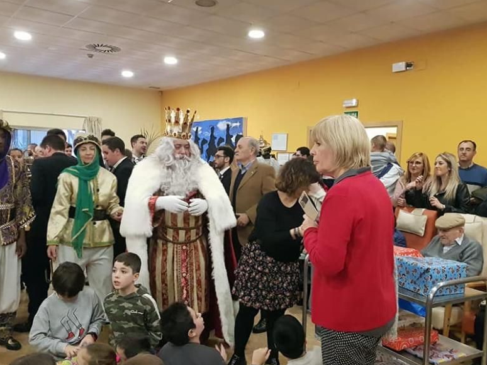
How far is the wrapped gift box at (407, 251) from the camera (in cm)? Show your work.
Endpoints: (393, 252), (421, 254)
Physical span ≈ 15.2 cm
Apparent span = √((421 − 393)² + (254 − 252)²) = 28 px
Focal length ≈ 460 px
Distance = focal length × physical span / apparent span = 460 × 15.2 / 28 = 249.7 cm
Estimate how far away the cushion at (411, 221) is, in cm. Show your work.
Endpoints: (396, 221), (426, 221)
Physical span ≈ 26.0 cm
Apparent span = 426 − 396 = 30 px
Distance = focal length × physical span / apparent span = 460 × 26.0 / 30 = 398.7 cm
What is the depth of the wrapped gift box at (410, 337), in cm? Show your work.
Endpoints: (382, 343), (437, 331)
Physical span ≈ 28.4 cm
Apparent span = √((437 − 382)² + (343 − 331)²) = 56 px
Distance = focal length × physical span / apparent span = 460 × 28.4 / 56 = 233.3 cm
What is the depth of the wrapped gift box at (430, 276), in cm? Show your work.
Endpoints: (396, 273), (467, 276)
Physical span ≈ 33.8 cm
Apparent span = √((467 − 396)² + (276 − 273)²) = 71 px
Distance = focal length × physical span / apparent span = 460 × 33.8 / 71 = 219.0 cm
